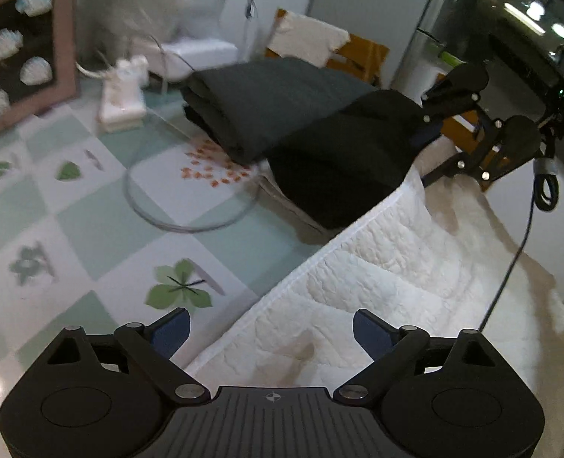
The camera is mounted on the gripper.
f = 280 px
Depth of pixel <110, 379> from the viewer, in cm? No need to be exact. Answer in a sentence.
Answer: Its depth is about 6 cm.
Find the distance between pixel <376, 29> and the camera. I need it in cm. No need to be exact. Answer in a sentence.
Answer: It's roughly 86 cm from the lens.
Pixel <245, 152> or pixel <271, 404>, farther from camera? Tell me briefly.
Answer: Looks like pixel <245, 152>.
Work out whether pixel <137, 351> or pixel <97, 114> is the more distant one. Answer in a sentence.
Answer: The more distant is pixel <97, 114>.
